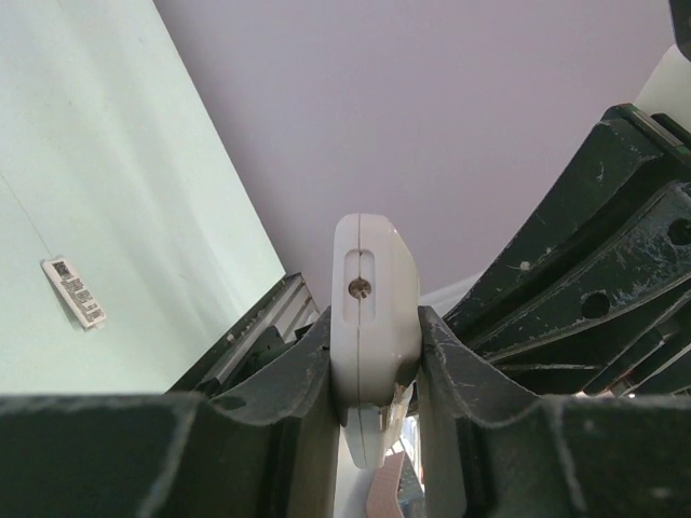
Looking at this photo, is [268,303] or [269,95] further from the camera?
[269,95]

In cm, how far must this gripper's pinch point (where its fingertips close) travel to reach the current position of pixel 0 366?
27.0

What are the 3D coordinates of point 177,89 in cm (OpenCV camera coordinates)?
(-23.7, -24.2, 68.4)

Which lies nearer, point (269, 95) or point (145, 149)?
point (145, 149)

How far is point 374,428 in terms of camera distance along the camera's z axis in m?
0.11

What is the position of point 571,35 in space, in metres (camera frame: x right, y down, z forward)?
(0.348, -0.344, 0.680)

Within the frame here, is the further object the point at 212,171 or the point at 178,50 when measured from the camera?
the point at 178,50

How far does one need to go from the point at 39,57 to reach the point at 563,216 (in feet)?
1.58

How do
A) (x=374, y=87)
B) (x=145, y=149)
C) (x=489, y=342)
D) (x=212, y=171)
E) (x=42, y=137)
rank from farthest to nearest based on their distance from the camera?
(x=374, y=87) → (x=212, y=171) → (x=145, y=149) → (x=42, y=137) → (x=489, y=342)

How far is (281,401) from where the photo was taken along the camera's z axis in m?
0.08

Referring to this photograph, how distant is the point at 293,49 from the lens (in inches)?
28.83

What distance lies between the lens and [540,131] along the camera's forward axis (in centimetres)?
72.6

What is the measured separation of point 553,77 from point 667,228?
0.68m

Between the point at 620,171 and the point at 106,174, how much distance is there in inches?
17.87

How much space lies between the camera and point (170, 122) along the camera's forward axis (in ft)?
2.04

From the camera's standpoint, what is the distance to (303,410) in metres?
0.07

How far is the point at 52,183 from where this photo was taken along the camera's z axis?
1.297 feet

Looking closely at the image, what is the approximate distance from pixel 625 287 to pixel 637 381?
6.1 centimetres

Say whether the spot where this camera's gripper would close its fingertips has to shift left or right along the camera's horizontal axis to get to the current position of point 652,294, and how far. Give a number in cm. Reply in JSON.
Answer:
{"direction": "right", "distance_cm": 7.9}

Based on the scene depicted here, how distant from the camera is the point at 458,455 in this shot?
0.196 ft

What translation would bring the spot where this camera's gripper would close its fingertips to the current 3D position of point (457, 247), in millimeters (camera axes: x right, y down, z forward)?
(184, -39, 648)

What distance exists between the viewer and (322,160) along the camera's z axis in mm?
777

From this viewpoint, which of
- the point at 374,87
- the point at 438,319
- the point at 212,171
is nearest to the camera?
the point at 438,319

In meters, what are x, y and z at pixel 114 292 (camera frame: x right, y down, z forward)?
(-0.194, 0.029, 0.412)

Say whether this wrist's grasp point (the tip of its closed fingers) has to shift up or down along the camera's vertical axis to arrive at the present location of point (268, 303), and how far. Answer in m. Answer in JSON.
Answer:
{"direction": "down", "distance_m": 0.048}

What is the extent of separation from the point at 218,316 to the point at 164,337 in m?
0.11

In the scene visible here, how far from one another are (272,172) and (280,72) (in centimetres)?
15.7
